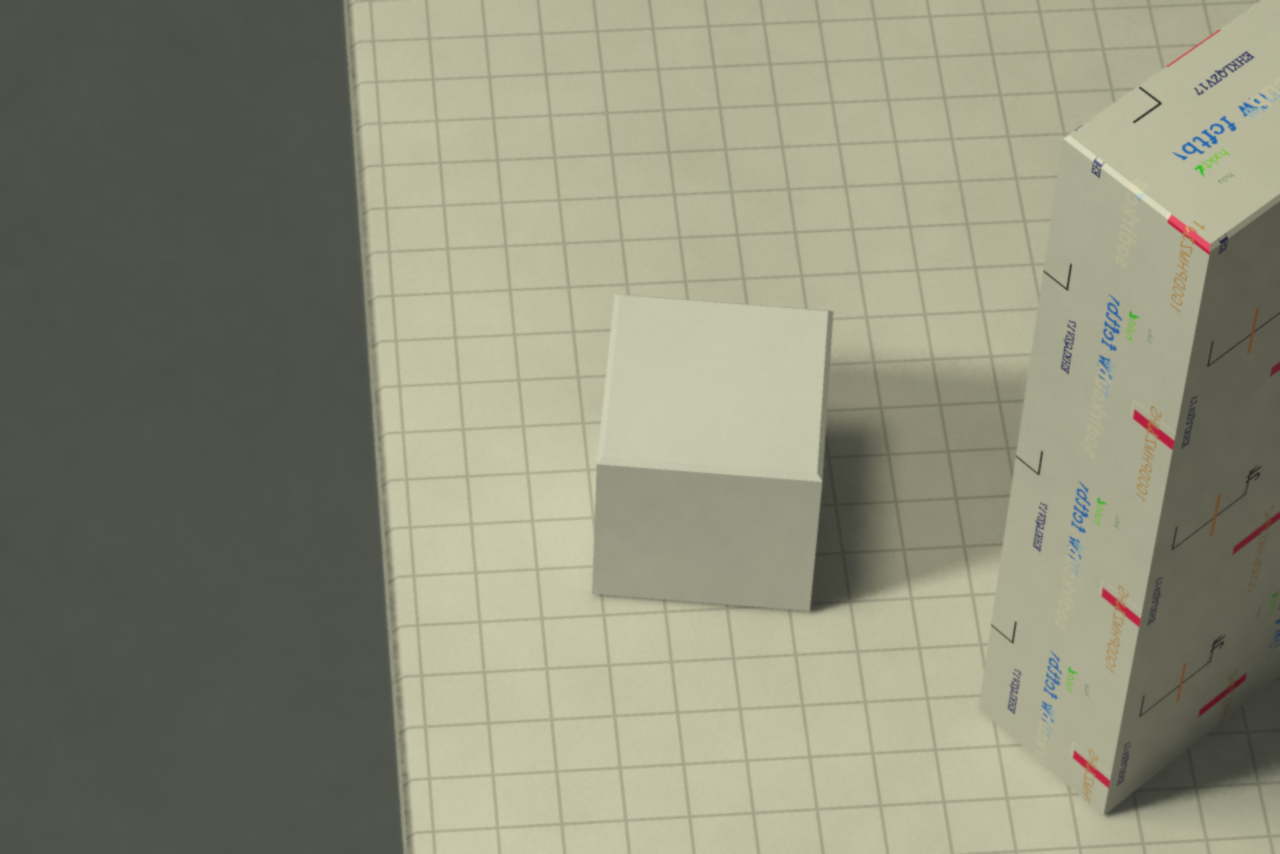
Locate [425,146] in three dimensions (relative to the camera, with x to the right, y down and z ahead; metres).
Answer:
(-0.049, -0.064, 1.059)

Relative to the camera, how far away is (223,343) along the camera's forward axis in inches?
79.85

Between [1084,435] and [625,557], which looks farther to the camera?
[625,557]

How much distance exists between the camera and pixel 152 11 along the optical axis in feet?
7.065

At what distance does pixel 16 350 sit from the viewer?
2022 millimetres

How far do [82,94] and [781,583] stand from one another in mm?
1197

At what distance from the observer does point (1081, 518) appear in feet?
2.928

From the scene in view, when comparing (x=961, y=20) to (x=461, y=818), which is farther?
(x=961, y=20)

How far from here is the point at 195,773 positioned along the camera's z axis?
1885 millimetres

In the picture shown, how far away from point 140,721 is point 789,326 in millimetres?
971

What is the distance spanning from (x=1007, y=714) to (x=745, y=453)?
0.076 m

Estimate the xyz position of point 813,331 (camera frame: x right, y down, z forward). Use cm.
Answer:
(3.6, -2.0, 96.7)

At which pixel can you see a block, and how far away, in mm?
(711,452), 946 mm

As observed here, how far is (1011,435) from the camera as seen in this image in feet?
3.315

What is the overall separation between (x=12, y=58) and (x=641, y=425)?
4.028 ft

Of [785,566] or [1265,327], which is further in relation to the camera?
[785,566]

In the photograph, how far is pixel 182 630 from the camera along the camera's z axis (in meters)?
1.930

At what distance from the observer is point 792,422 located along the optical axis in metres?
0.952
